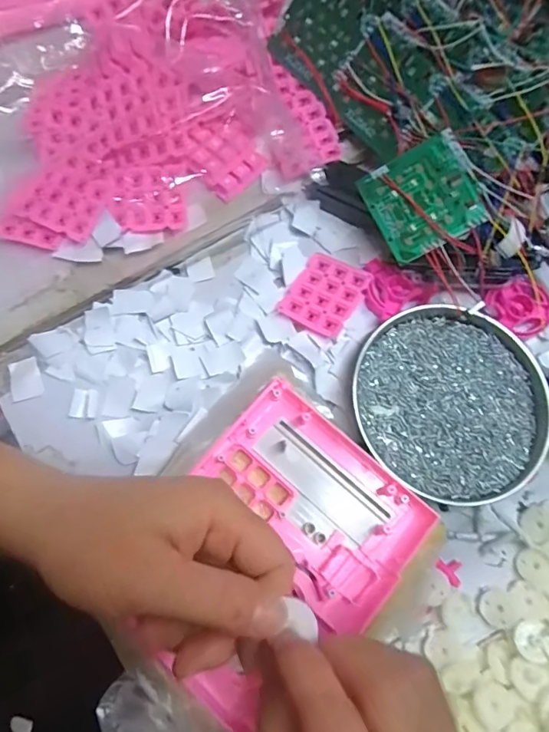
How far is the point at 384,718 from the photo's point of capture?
15.7cm

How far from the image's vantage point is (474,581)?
1.022ft

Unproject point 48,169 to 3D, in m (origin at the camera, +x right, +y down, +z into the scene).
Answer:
(-0.170, -0.148, 0.354)

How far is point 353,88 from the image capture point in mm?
371

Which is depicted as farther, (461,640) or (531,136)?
(531,136)

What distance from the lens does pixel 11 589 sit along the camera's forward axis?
36.6cm

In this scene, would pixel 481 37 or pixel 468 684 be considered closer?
pixel 468 684

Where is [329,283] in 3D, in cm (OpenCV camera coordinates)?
(4.2, -6.3, 35.7)

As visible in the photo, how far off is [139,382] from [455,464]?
9.00 inches

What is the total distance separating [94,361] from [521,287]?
0.322 meters

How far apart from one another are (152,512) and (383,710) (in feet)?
0.354

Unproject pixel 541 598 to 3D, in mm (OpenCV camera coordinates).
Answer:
(173, 150, 303)

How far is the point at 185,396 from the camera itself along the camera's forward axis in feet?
1.092

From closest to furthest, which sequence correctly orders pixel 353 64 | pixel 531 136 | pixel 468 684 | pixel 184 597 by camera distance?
pixel 184 597, pixel 468 684, pixel 531 136, pixel 353 64

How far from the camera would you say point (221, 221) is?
1.220ft

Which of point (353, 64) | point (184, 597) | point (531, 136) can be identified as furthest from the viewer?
point (353, 64)

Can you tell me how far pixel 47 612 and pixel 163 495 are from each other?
0.874ft

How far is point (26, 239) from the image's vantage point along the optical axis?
348 millimetres

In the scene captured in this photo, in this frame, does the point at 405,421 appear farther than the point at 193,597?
Yes

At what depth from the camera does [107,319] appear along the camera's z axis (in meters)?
0.346

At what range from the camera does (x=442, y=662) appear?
29.1cm

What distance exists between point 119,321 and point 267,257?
0.403 ft

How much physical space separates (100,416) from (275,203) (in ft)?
0.694
